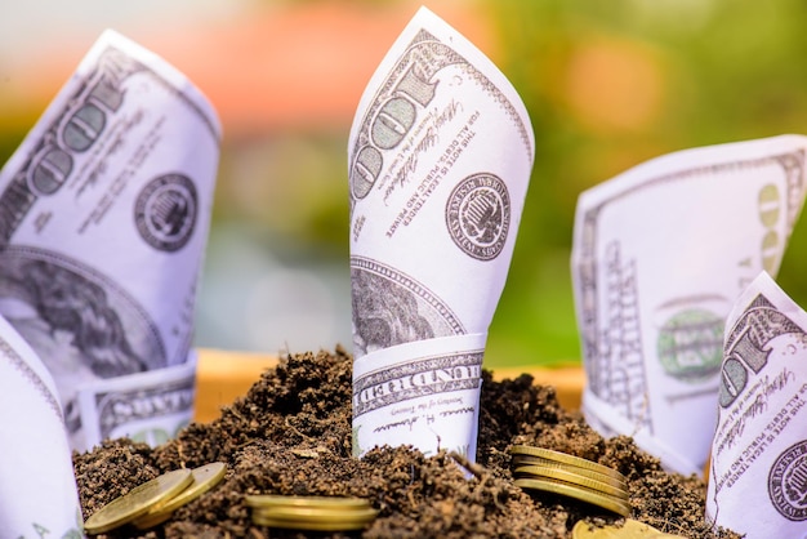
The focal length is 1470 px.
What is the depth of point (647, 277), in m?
0.413
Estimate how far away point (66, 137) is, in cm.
39.1
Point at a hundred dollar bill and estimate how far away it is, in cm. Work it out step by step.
Position in the image: (429, 232)
Edges: (414, 445), (445, 23)
Apparent span = √((445 − 414)² + (445 − 23)²) = 423 px
True span ≈ 9.0 cm
Distance from the camera = focal length × true span ÷ apparent span = 1470 × 9.0 ÷ 423 = 31.3 cm
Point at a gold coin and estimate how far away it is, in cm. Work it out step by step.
Position in the image: (306, 502)
Edges: (244, 499), (369, 503)
Apparent span = √((369 − 244)² + (503 − 499)²) = 125 px
True span ≈ 2.4 cm
Distance from the camera = focal length × true span ÷ apparent span = 1470 × 2.4 ÷ 125 = 28.2 cm
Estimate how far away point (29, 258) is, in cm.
39.2
